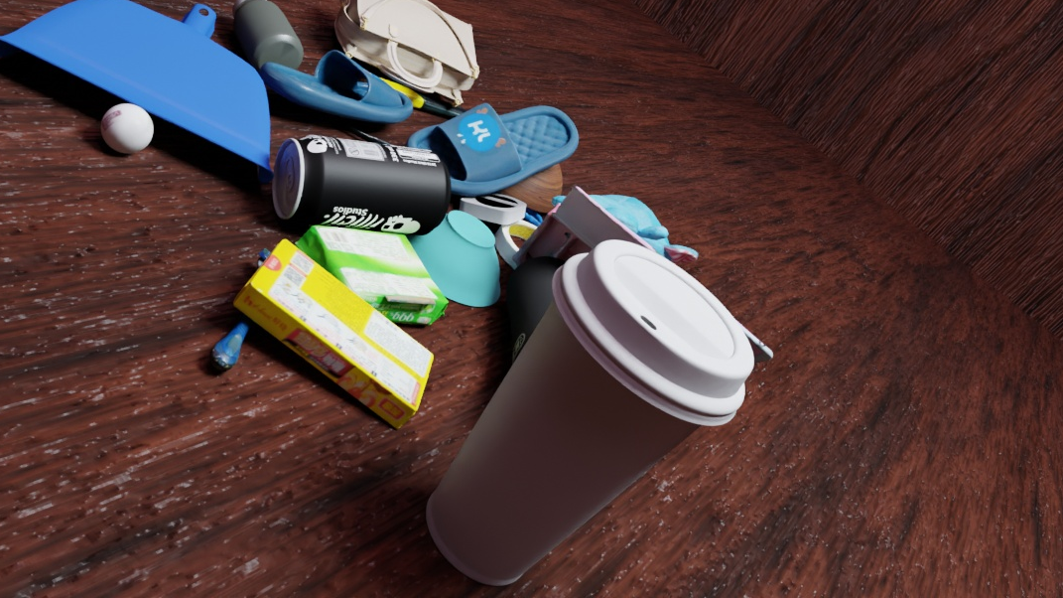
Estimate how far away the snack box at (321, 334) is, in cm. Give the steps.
Edges: (257, 270), (423, 395)
Actual size parallel to the image plane ≈ 15.5 cm
Apparent size = √((423 - 257)² + (395 - 270)²) = 208 px
Focal length ≈ 910 px
Distance from the camera = focal length · actual size / apparent size = 910 · 15.5 / 208 = 67.8 cm
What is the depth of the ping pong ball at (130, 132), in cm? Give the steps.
Edges: (100, 129), (154, 129)
Actual size parallel to the image plane ≈ 4.4 cm
Apparent size = 154 - 100 = 54 px
Distance from the camera = focal length · actual size / apparent size = 910 · 4.4 / 54 = 74.1 cm
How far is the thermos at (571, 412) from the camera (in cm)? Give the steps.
Edges: (668, 260), (488, 584)
Actual size parallel to the image plane ≈ 23.4 cm
Apparent size = √((668 - 488)² + (584 - 260)²) = 371 px
Distance from the camera = focal length · actual size / apparent size = 910 · 23.4 / 371 = 57.4 cm
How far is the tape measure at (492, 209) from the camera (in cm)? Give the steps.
Edges: (459, 202), (525, 213)
Actual size parallel to the image plane ≈ 7.5 cm
Apparent size = √((525 - 459)² + (213 - 202)²) = 67 px
Distance from the camera = focal length · actual size / apparent size = 910 · 7.5 / 67 = 101.9 cm
